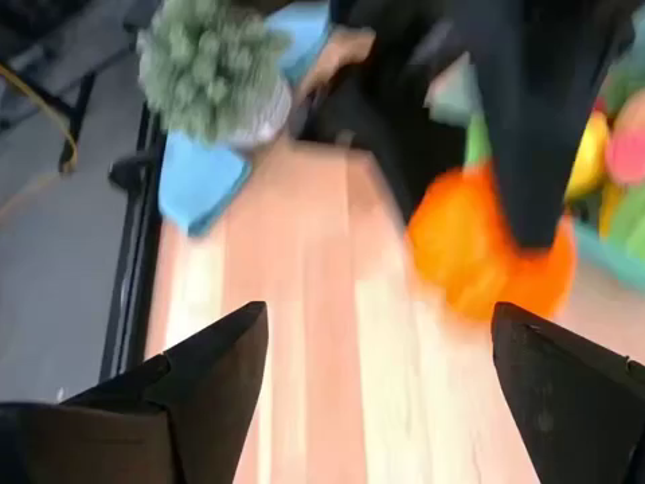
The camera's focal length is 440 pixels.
**How do the surface at (225, 156) and the pumpkin at (487, 249) compare, which is closer to the camera?
Options: the pumpkin at (487, 249) | the surface at (225, 156)**
the pumpkin at (487, 249)

**Compute the depth of the surface at (351, 280) in camera coordinates.
Options: 354 mm | 604 mm | 1032 mm**
354 mm

**Which object has the greater depth, the surface at (372, 100) or the surface at (58, 293)?
Options: the surface at (372, 100) | the surface at (58, 293)**
the surface at (58, 293)

**For this photo, is the surface at (31, 304) or the surface at (372, 149) closer to the camera?
Options: the surface at (31, 304) | the surface at (372, 149)**
the surface at (372, 149)

**From the pumpkin at (487, 249), how far is the surface at (372, 149)?
Options: 115 mm | 65 mm**
65 mm

**Please tell me the depth of the surface at (593, 265) as seen from the camera.
Options: 152 mm | 265 mm | 462 mm | 87 mm**
265 mm

